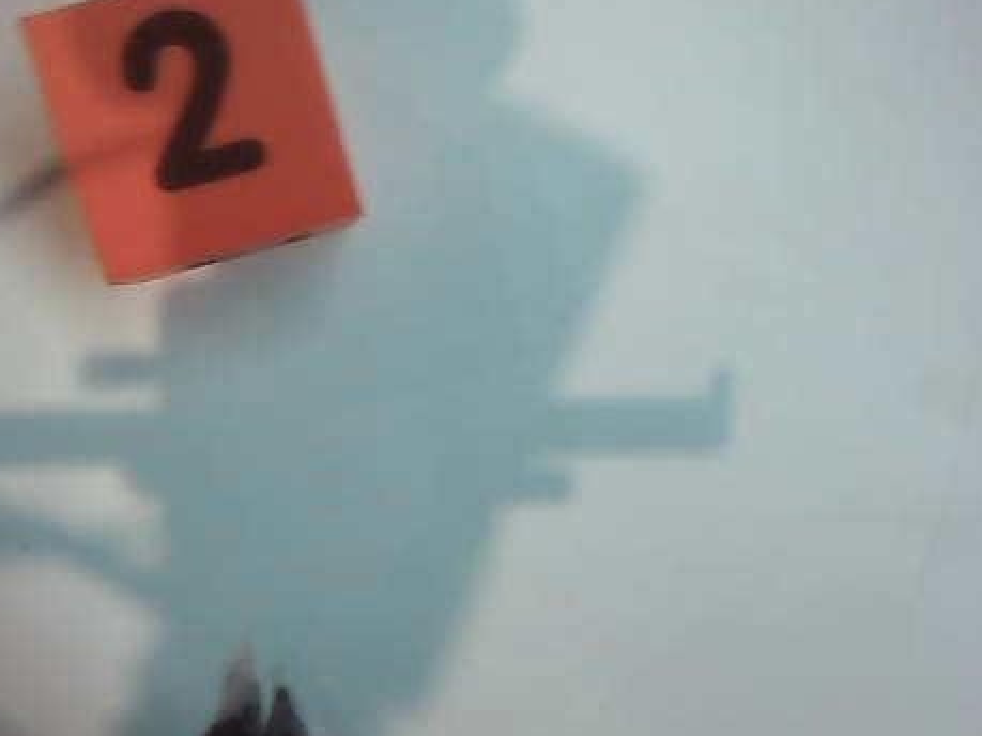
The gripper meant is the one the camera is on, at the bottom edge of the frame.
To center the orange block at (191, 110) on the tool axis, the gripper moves 0.023 m left and 0.023 m up.
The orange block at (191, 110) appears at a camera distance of 0.177 m.
